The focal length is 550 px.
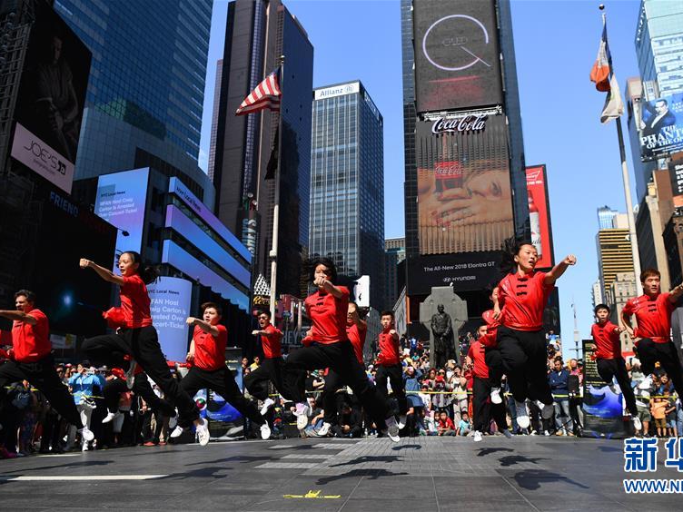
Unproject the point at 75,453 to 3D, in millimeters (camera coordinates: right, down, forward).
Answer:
(-5435, 4046, 11365)

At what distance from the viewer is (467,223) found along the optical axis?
2594 inches

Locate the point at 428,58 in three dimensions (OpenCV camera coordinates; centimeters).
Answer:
(1084, -2464, 6789)

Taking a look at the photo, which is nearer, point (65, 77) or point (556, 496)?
point (556, 496)

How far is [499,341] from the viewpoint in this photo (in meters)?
7.23

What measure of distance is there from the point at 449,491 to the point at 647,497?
169 cm

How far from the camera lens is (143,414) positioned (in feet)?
52.0

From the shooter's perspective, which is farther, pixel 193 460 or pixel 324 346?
pixel 193 460

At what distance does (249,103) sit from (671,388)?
642 inches

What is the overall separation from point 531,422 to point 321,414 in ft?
20.8

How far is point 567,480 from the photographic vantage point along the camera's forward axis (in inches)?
224

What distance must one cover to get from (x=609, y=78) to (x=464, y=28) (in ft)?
170

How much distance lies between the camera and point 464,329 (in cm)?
6285

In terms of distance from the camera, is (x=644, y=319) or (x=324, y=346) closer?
(x=324, y=346)

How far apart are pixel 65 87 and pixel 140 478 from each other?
50.4 metres

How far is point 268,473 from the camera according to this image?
6627mm

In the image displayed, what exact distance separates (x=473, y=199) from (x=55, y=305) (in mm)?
45991

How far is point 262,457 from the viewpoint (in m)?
8.74

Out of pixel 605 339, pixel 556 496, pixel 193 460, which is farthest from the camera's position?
pixel 605 339

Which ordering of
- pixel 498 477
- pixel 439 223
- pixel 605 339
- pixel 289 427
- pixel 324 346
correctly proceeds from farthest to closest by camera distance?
pixel 439 223 → pixel 289 427 → pixel 605 339 → pixel 324 346 → pixel 498 477

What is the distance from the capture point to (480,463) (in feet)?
24.4

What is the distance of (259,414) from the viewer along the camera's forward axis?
929 cm

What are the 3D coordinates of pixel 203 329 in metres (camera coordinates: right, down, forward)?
(-2.20, 1.19, 8.83)
